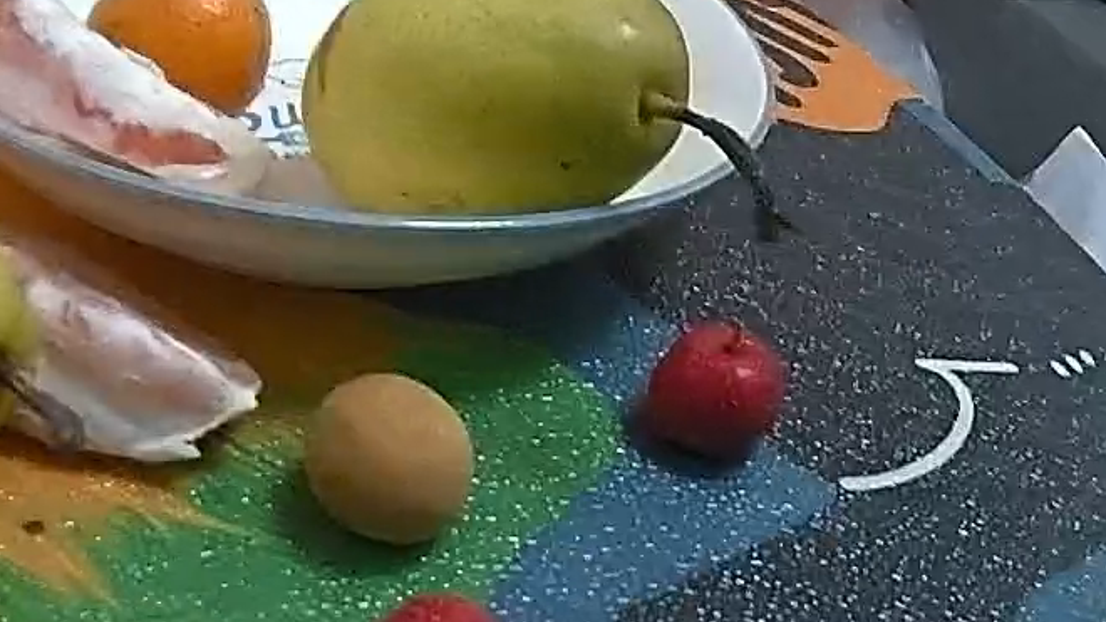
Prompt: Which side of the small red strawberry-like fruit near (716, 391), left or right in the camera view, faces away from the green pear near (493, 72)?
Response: Right

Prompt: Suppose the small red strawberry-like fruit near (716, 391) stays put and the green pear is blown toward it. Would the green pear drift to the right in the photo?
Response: Yes

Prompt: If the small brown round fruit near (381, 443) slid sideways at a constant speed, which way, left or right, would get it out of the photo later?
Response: Right

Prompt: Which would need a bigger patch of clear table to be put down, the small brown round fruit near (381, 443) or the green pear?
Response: The green pear

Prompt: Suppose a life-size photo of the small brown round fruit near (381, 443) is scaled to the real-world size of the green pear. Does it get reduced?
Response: No

